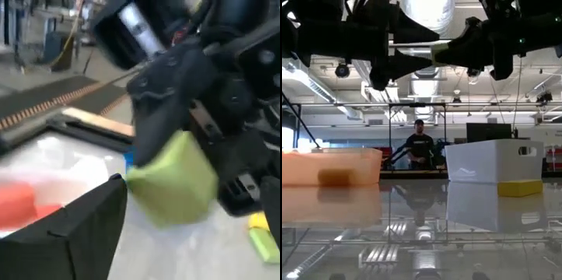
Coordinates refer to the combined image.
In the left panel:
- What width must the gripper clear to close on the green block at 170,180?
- 1.5 inches.
